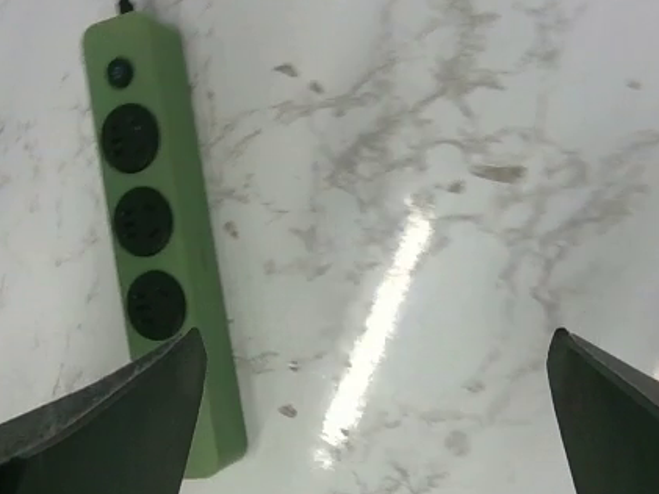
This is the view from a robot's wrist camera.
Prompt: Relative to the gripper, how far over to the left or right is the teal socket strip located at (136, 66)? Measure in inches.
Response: 4.9 to the left

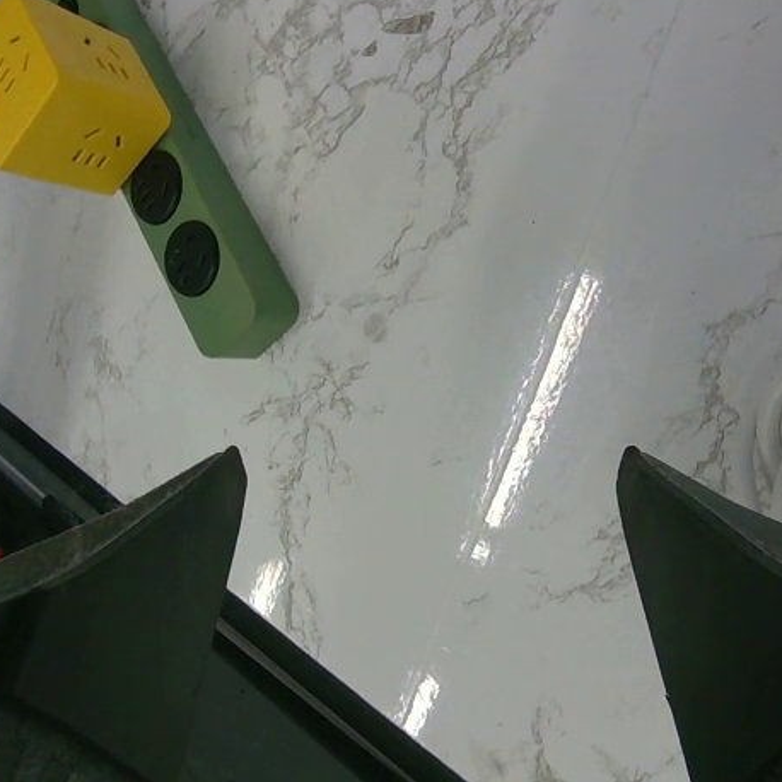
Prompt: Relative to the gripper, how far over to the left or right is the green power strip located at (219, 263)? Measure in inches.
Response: 3.9 to the left

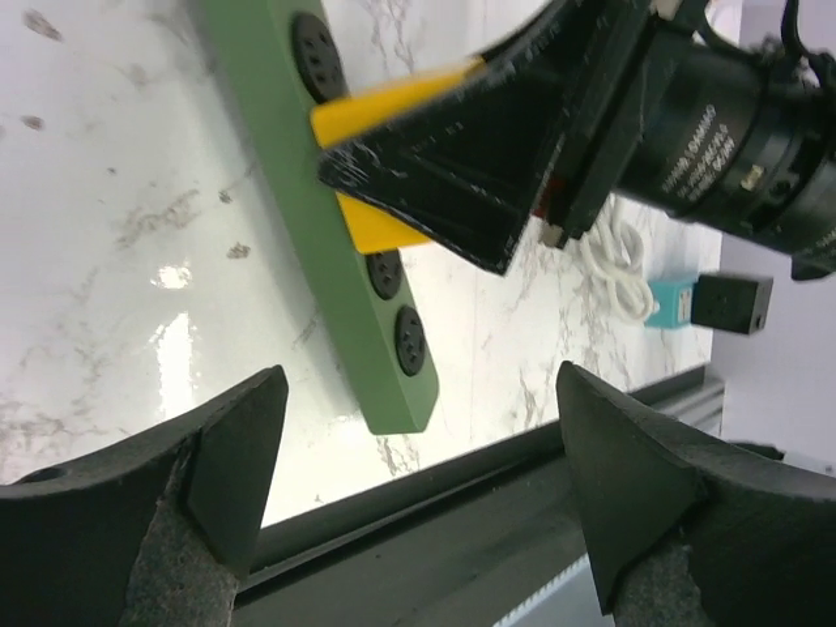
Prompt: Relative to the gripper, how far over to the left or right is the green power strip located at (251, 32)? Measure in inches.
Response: 2.4 to the left

